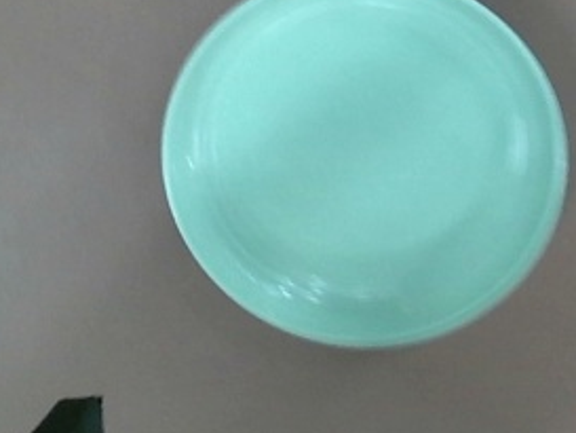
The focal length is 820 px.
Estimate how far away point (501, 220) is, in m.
0.43
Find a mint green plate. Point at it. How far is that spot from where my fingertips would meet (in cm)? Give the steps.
Where the fingertips would meet: pixel (345, 408), depth ≈ 16.4 cm
Mint green plate: pixel (363, 151), depth ≈ 42.4 cm
Forward = object depth − fingertip depth = 42.4 − 16.4 = 26.0 cm
Right of the fingertips ≈ -0.8 cm
Down from the fingertips ≈ -3.9 cm
Total distance = √(forward² + right² + down²) = √(26.0² + (-0.8)² + (-3.9)²) = 26.3 cm
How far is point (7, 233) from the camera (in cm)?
44.0
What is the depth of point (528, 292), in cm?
45.0
